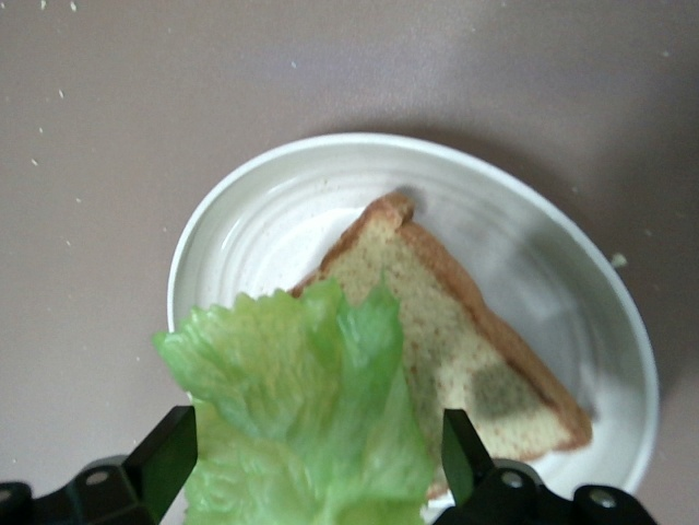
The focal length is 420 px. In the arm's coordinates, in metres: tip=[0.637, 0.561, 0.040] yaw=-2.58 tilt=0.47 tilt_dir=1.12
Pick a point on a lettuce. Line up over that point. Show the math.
Lettuce: at (309, 436)
Where the gripper would land: (324, 418)
Gap right in the picture ≈ 0.007 m (measured in the arm's xy plane; from this camera angle, the point appears left of the landing spot)
Gap up in the picture ≈ 0.012 m (measured in the arm's xy plane; from this camera angle, the point appears below the landing spot)
Picture right, in the arm's axes = (cos(yaw), sin(yaw)) = (cos(-2.58), sin(-2.58)) = (-0.846, -0.533)
Picture up, in the arm's axes = (-sin(yaw), cos(yaw)) = (0.533, -0.846)
Move = gap right × picture right + gap up × picture up = 0.007 × (-0.846, -0.533) + 0.012 × (0.533, -0.846) = (0.000, -0.014) m
New position = tip + move = (0.637, 0.561) + (0.000, -0.014) = (0.637, 0.547) m
Distance to move = √(0.000² + (-0.014)²) = 0.014 m
Already lined up (within 0.02 m)? 0.014 < 0.02, so yes
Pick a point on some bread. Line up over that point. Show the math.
Bread: at (466, 361)
Where the gripper would land: (324, 418)
Gap right in the picture ≈ 0.049 m
Gap up in the picture ≈ 0.025 m
Picture right, in the arm's axes = (cos(yaw), sin(yaw)) = (cos(-2.58), sin(-2.58)) = (-0.846, -0.533)
Picture up, in the arm's axes = (-sin(yaw), cos(yaw)) = (0.533, -0.846)
Move = gap right × picture right + gap up × picture up = 0.049 × (-0.846, -0.533) + 0.025 × (0.533, -0.846) = (-0.028, -0.047) m
New position = tip + move = (0.637, 0.561) + (-0.028, -0.047) = (0.609, 0.514) m
Distance to move = √((-0.028)² + (-0.047)²) = 0.055 m
Already lined up (within 0.02 m)? 0.055 ≥ 0.02, so no
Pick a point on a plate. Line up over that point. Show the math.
Plate: at (263, 229)
Where the gripper would land: (324, 418)
Gap right in the picture ≈ -0.039 m
Gap up in the picture ≈ 0.065 m
Picture right, in the arm's axes = (cos(yaw), sin(yaw)) = (cos(-2.58), sin(-2.58)) = (-0.846, -0.533)
Picture up, in the arm's axes = (-sin(yaw), cos(yaw)) = (0.533, -0.846)
Move = gap right × picture right + gap up × picture up = -0.039 × (-0.846, -0.533) + 0.065 × (0.533, -0.846) = (0.068, -0.034) m
New position = tip + move = (0.637, 0.561) + (0.068, -0.034) = (0.705, 0.527) m
Distance to move = √(0.068² + (-0.034)²) = 0.076 m
Already lined up (within 0.02 m)? 0.076 ≥ 0.02, so no
